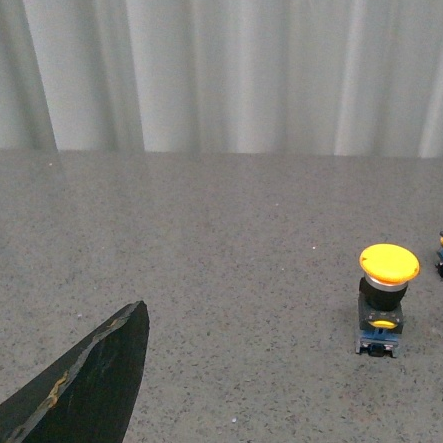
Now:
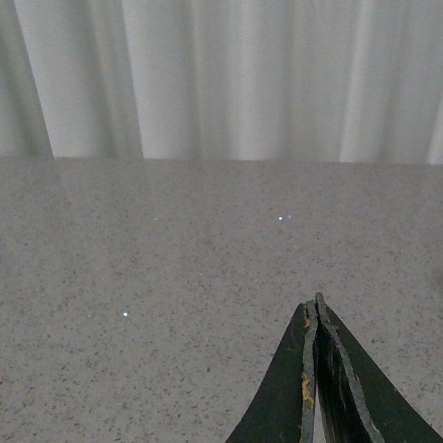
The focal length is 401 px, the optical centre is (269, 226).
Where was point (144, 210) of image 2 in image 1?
[146, 197]
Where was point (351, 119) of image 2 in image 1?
[345, 114]
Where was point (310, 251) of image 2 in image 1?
[305, 233]
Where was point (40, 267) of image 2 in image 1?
[47, 246]
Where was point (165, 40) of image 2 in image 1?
[167, 37]
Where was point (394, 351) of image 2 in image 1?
hidden
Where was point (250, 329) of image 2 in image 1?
[247, 299]
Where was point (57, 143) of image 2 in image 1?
[61, 137]
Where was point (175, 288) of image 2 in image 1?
[176, 264]
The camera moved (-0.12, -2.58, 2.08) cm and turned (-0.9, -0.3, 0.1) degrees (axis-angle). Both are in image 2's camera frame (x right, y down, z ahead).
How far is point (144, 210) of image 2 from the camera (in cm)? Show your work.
Match in image 1: (146, 197)
Lens distortion: small
With the camera's turn undone = (146, 197) rotated by (0.9, 0.3, -0.1) degrees = (148, 191)
Disparity in y = 191 - 210 = -19 px
Pixels from centre = 191 - 226 = -35 px
Depth = (focal length · move down - pixels from centre · move ahead) / disparity = (401 · (-2.58) - (-35) · 2.08) / (-19) = (-1034.58 - (-72.8)) / (-19) = -961.78 / (-19) = 50.6 cm
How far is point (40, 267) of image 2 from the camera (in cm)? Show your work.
Match in image 1: (47, 246)
Lens distortion: small
With the camera's turn undone = (47, 246) rotated by (0.9, 0.3, -0.1) degrees = (50, 240)
Disparity in y = 240 - 267 = -27 px
Pixels from centre = 240 - 226 = 14 px
Depth = (focal length · move down - pixels from centre · move ahead) / disparity = (401 · (-2.58) - 14 · 2.08) / (-27) = (-1034.58 - 29.12) / (-27) = -1063.7 / (-27) = 39.4 cm
